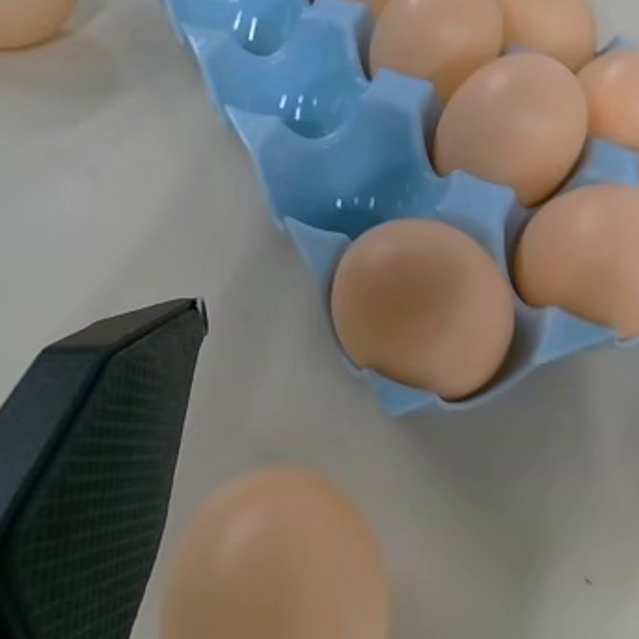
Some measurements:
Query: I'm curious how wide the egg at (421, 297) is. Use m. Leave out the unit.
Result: 0.044
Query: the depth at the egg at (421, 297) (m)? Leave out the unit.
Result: 0.165
